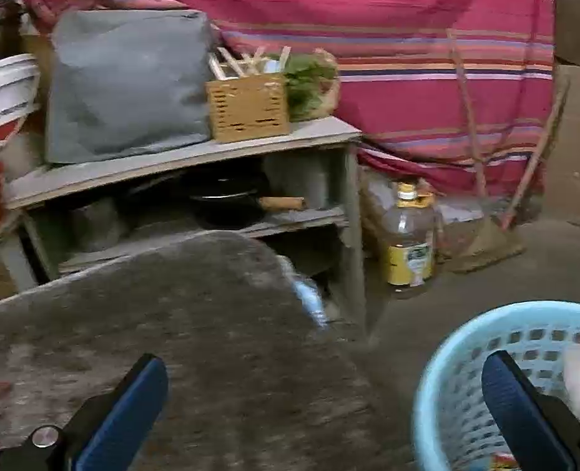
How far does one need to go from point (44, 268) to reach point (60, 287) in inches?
17.70

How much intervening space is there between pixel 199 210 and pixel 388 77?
0.73 metres

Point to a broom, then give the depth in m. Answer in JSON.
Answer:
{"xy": [491, 233], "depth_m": 1.246}

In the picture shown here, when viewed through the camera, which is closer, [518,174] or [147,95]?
[147,95]

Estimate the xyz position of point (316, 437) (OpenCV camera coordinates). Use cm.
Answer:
(1.5, 12.7, 22.0)

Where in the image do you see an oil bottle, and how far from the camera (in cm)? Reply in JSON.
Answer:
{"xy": [406, 251], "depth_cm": 106.7}

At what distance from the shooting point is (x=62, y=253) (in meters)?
0.83

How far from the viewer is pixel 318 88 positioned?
91.6cm

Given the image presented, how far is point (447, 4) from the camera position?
1036 mm

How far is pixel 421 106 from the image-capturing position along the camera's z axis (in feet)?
3.86

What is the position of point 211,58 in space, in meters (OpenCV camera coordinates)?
(-0.174, -0.383, 0.764)

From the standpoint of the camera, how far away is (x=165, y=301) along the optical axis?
0.38 m

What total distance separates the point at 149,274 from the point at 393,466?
0.34 m

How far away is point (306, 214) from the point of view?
87.2 centimetres

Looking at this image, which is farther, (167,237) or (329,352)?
(167,237)

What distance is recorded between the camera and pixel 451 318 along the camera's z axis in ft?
3.34

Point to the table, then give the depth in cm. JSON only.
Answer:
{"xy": [196, 320], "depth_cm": 34.4}

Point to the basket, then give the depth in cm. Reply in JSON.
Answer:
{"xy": [540, 310], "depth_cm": 28.4}

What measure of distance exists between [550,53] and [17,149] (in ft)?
6.02

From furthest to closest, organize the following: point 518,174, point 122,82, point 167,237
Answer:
point 518,174 > point 167,237 > point 122,82

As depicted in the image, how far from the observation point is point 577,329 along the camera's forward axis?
0.894ft
